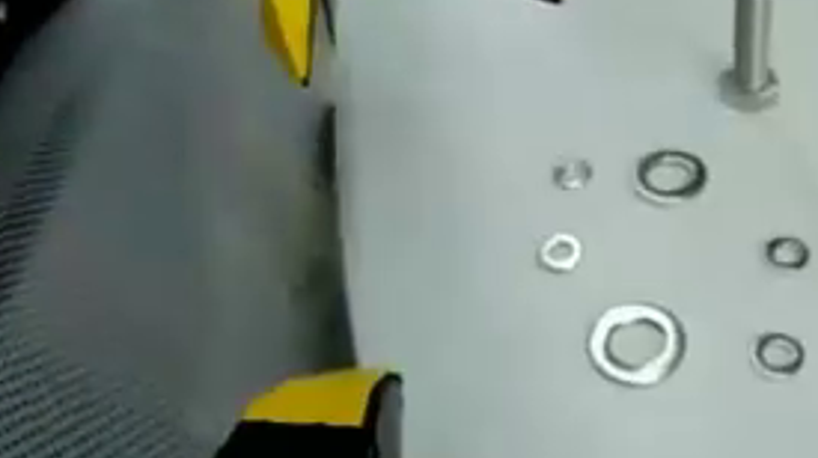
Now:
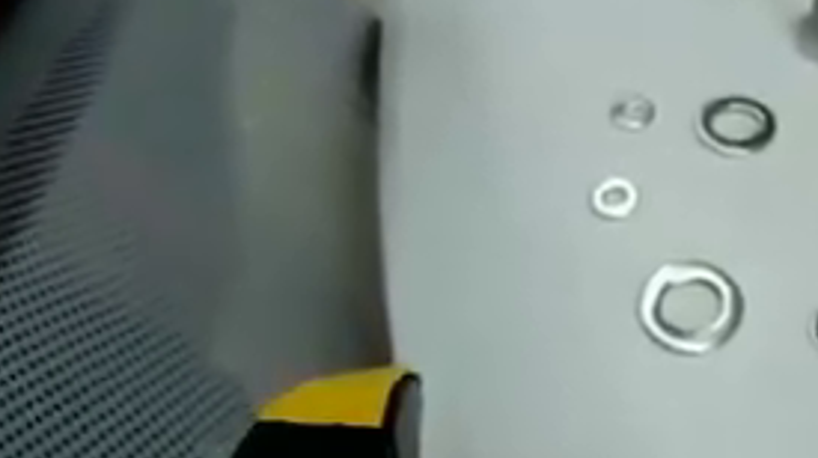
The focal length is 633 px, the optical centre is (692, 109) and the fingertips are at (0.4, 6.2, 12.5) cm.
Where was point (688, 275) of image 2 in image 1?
[633, 315]
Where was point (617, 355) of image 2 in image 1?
[572, 392]
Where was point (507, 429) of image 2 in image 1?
out of view
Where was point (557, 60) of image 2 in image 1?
[500, 130]
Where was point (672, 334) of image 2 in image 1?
[622, 369]
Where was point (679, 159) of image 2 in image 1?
[618, 211]
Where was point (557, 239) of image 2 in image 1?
[511, 292]
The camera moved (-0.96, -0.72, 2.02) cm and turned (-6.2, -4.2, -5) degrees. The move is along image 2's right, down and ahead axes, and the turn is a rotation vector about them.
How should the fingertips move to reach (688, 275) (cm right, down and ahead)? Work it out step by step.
In image 1: (633, 315)
Lens distortion: too large to triangulate
Estimated depth ≈ 22.5 cm
Right of the camera = (x - centre x) * depth / focal length = (688 - 692) * 22.5 / 633 = -0.1 cm
Down from the camera = (y - centre y) * depth / focal length = (275 - 109) * 22.5 / 633 = 5.9 cm
From the fingertips = (right, down, depth) - fingertips = (-0.1, 5.9, 22.5) - (0.4, 6.2, 12.5) = (-0.5, -0.3, 10.0) cm
Is that point where the fingertips would close? no
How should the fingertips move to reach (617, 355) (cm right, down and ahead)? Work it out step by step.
In image 1: (572, 392)
Lens distortion: too large to triangulate
Estimated depth ≈ 20.1 cm
Right of the camera ≈ -2.5 cm
Down from the camera ≈ 8.3 cm
From the fingertips = (right, down, depth) - fingertips = (-2.5, 8.3, 20.1) - (0.4, 6.2, 12.5) = (-2.9, 2.1, 7.6) cm
Is that point where the fingertips would close? no
